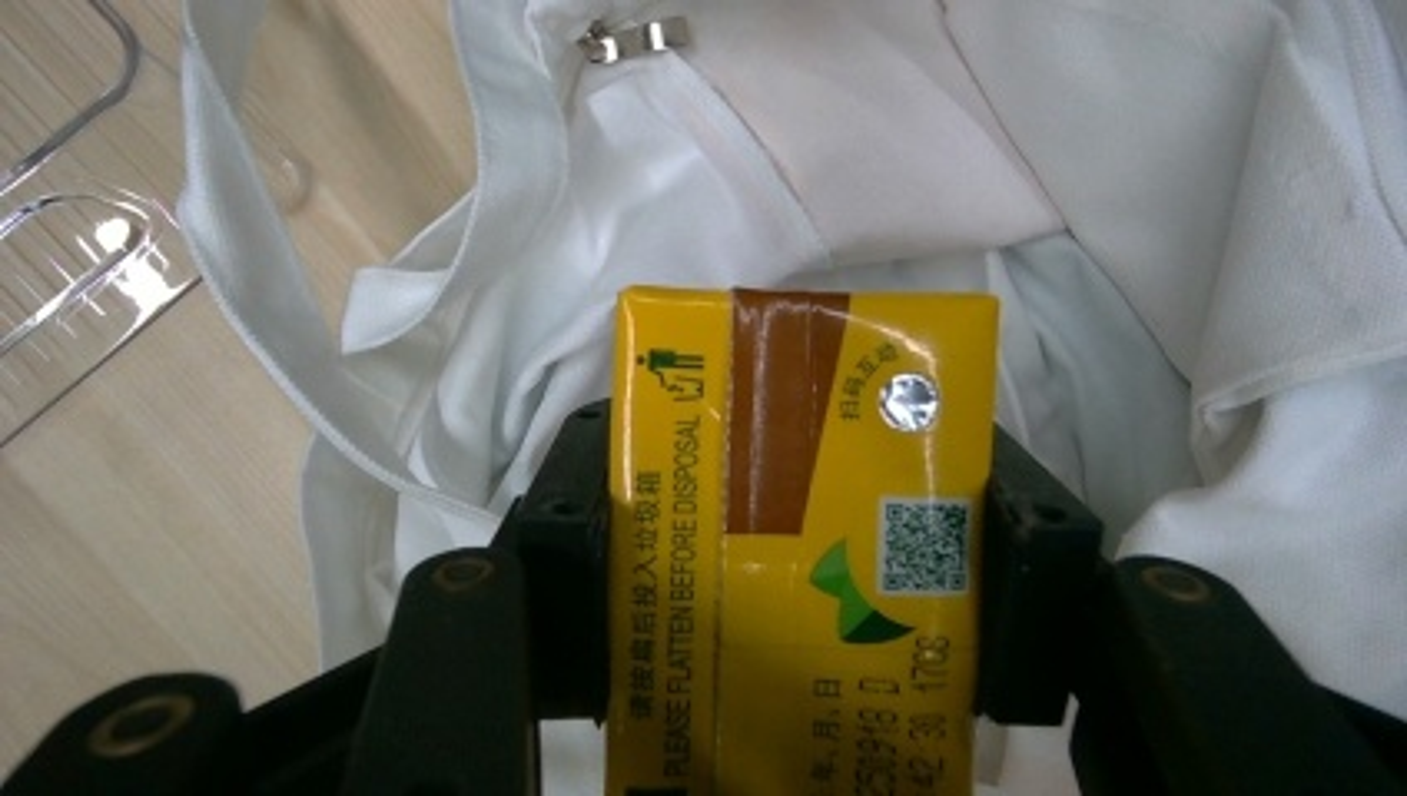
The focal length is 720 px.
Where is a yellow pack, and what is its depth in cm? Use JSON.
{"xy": [804, 402], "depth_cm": 7.4}
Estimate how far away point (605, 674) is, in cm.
7.5
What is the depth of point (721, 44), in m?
0.211
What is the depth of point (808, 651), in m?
0.075
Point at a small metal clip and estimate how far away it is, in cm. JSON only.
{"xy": [608, 44], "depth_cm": 21.3}
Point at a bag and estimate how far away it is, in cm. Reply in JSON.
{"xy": [1119, 160], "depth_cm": 18.2}
